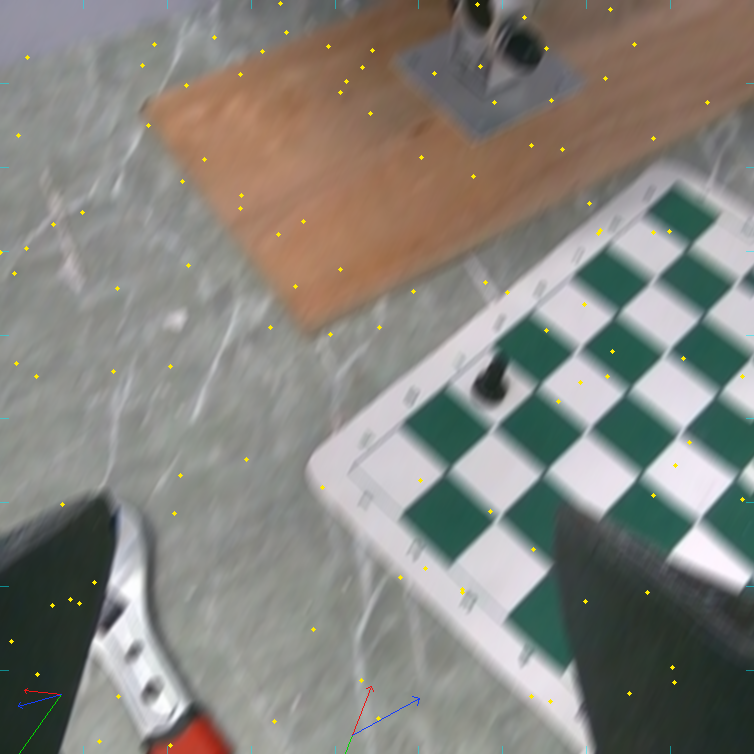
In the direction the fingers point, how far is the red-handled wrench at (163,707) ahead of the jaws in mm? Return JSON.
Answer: {"value_mm": 40}
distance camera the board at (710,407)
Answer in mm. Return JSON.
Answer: {"value_mm": 429}
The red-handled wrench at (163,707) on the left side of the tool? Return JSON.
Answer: {"value": true}
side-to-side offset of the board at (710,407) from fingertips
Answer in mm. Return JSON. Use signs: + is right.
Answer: {"right_mm": 201}
